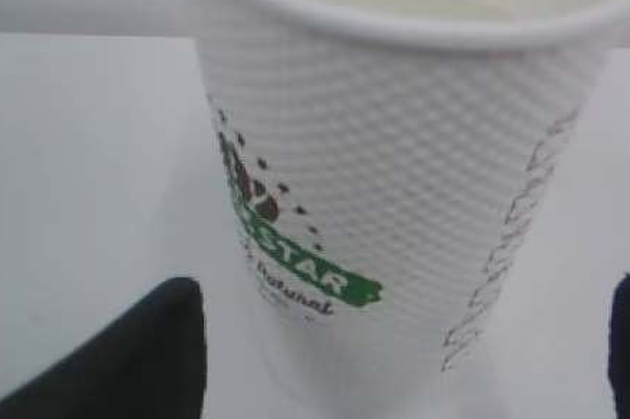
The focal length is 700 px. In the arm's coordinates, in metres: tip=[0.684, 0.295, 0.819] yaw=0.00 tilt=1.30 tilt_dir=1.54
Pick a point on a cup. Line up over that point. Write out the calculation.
Cup: pixel (395, 152)
Spot straight below the gripper: (407, 329)
Error right in the image ≈ -0.006 m
Error up in the image ≈ 0.002 m
Image right, in the arm's axes = (cos(yaw), sin(yaw)) = (cos(0.00), sin(0.00)) = (1.000, 0.000)
Image up, in the arm's axes = (-sin(yaw), cos(yaw)) = (0.000, 1.000)
Move = error right × image right + error up × image up = -0.006 × (1.000, 0.000) + 0.002 × (0.000, 1.000) = (-0.006, 0.002) m
Goal = tip + move = (0.684, 0.295) + (-0.006, 0.002) = (0.678, 0.297) m
Length of the move = √((-0.006)² + 0.002²) = 0.006 m
Already lined up (within 0.02 m)? 0.006 < 0.02, so yes
